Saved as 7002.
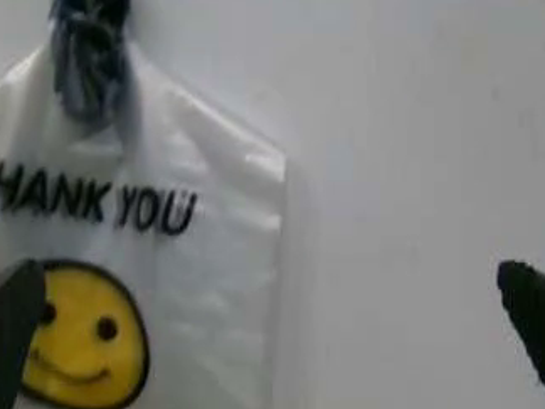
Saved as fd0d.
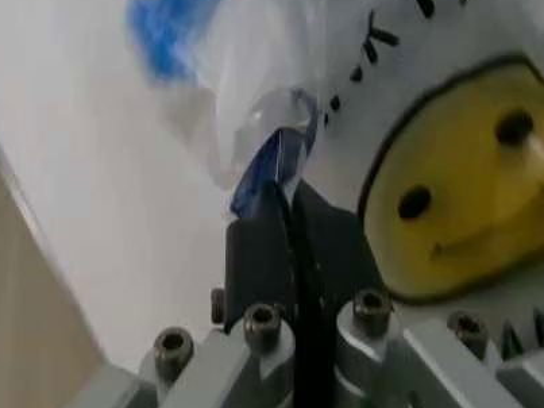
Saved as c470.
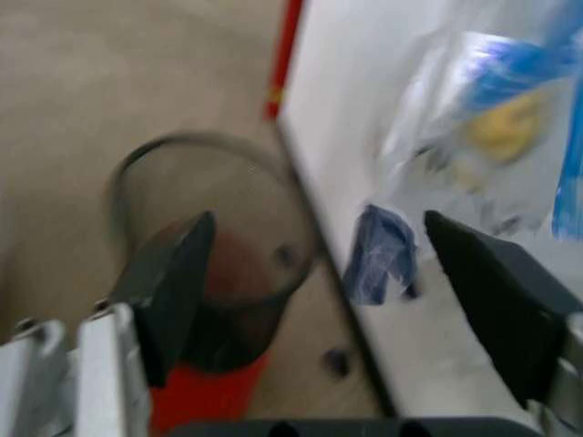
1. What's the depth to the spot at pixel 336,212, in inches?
About 29.5 in.
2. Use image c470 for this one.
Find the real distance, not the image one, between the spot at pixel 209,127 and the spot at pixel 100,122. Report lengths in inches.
The distance is about 12.3 in.
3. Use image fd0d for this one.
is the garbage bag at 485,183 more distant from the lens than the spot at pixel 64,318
No.
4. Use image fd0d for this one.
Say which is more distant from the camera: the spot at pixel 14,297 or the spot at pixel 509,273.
The more distant is the spot at pixel 14,297.
